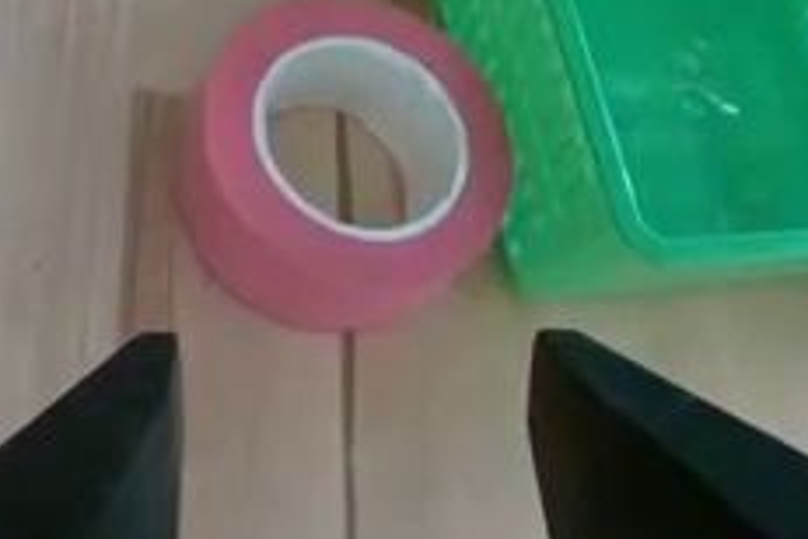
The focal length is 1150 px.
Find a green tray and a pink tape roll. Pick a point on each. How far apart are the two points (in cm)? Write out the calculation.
Green tray: at (788, 15), depth: about 29.7 cm
Pink tape roll: at (330, 50), depth: about 22.1 cm
Offset across the image: about 12.5 cm
Depth offset = 29.7 - 22.1 = 7.6 cm
Distance = sqrt(offset across the image^2 + depth offset^2) = sqrt(12.5^2 + 7.6^2) = 14.6 cm
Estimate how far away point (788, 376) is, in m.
0.251
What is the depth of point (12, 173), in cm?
21.5
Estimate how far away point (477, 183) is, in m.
0.215
